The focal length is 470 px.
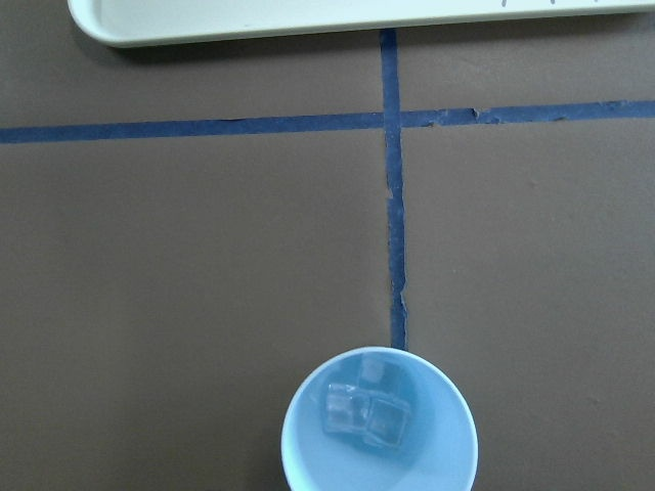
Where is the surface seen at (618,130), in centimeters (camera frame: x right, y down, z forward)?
(16.8, -6.6, 27.3)

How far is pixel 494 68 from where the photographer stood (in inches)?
11.00

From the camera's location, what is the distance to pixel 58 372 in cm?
27.8

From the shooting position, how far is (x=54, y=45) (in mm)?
296

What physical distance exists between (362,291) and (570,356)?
0.121 meters

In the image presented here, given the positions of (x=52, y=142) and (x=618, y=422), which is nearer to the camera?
(x=618, y=422)

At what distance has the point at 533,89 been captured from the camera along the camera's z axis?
27.7cm

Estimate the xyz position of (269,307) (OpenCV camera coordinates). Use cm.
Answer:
(-3.4, 3.7, 27.5)

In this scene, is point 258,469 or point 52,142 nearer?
point 258,469

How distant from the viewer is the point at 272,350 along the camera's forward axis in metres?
0.273

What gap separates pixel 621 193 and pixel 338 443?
212 mm

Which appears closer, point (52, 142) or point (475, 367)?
point (475, 367)

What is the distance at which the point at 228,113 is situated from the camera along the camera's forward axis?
28.6 centimetres

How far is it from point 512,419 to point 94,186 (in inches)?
10.96

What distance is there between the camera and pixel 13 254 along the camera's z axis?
0.286 meters

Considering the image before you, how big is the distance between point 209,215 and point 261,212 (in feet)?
0.103

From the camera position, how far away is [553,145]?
274 millimetres

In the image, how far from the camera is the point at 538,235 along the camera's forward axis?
270 mm

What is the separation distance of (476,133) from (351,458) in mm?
194

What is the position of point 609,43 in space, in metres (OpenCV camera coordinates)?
(0.165, -0.118, 0.277)

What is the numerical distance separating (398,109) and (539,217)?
103 millimetres
